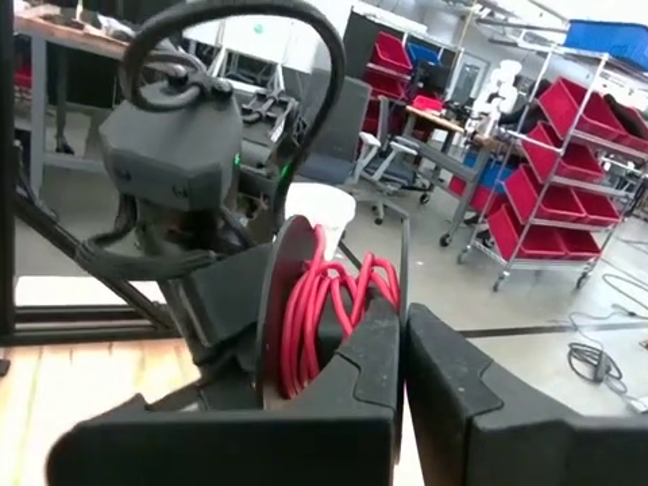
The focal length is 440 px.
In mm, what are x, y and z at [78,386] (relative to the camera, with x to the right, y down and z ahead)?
(-331, 195, 616)

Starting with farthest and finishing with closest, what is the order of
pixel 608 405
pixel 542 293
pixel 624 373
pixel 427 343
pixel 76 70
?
1. pixel 542 293
2. pixel 76 70
3. pixel 624 373
4. pixel 608 405
5. pixel 427 343

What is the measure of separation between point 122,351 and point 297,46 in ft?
15.793

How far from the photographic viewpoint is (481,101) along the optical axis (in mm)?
3615

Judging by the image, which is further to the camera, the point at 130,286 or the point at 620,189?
the point at 620,189

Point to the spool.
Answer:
(317, 324)

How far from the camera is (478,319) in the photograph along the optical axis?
277.4cm

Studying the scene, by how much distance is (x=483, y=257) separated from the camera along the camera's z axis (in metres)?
3.813

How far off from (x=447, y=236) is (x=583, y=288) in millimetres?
1351

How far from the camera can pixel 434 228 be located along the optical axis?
414.3 centimetres

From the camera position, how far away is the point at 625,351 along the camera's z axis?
112.85 inches

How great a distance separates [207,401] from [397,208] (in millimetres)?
4115

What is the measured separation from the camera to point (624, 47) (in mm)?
2615

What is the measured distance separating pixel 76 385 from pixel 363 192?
3.845 meters

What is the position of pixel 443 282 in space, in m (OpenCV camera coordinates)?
(0.876, 0.290, 3.123)

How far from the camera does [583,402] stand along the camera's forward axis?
222.0cm

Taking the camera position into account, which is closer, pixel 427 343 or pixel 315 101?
pixel 427 343

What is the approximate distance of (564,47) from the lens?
2.981 m
